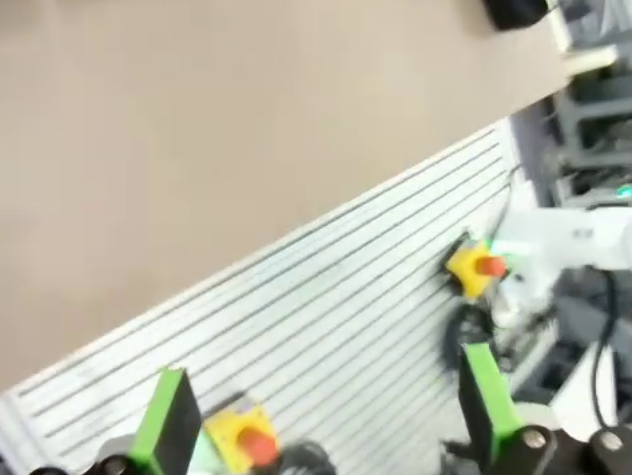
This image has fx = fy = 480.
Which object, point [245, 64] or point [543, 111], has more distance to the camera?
point [543, 111]
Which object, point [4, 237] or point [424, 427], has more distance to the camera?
point [424, 427]
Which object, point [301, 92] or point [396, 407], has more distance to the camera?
point [396, 407]
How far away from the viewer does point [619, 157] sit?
89.6 in
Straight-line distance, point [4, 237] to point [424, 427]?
30.2 in
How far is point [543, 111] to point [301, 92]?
94.5 in
